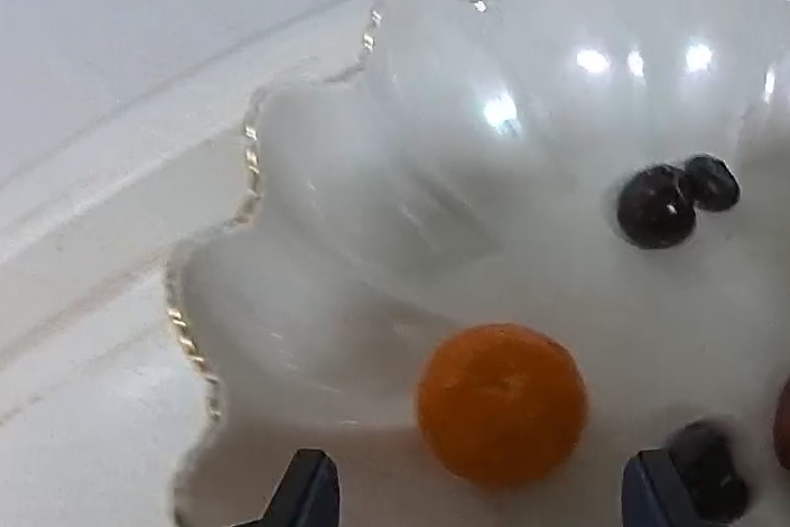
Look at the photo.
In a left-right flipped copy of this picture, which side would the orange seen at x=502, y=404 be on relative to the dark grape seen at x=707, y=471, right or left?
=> right
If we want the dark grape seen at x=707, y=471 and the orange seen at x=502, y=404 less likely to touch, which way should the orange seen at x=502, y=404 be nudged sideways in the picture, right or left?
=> left
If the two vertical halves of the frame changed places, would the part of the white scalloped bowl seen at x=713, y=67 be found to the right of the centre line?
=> no
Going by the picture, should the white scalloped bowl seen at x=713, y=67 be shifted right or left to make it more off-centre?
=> right
